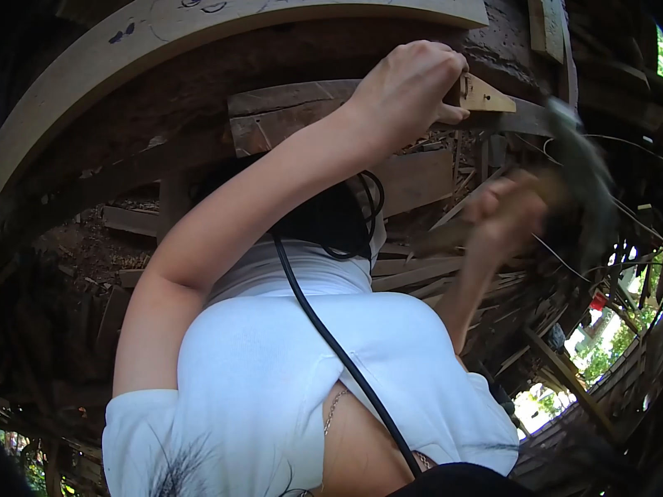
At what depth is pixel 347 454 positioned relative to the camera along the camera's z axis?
0.12m

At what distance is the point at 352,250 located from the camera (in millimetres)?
330

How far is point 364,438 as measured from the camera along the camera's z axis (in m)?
0.13

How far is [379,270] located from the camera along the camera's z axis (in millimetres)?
1280

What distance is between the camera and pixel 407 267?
1270mm

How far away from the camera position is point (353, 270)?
318 mm

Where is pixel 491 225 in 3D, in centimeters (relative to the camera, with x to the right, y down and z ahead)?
(13.9, -2.1, 18.8)

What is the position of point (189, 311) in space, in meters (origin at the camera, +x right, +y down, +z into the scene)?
(-0.113, 0.050, 0.174)

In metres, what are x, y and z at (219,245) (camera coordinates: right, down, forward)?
(-0.080, -0.002, 0.170)

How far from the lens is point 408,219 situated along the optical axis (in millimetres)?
1151

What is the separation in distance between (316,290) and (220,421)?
166mm

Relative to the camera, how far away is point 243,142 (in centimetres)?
16.7

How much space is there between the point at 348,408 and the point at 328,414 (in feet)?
0.05

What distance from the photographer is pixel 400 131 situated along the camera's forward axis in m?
0.15
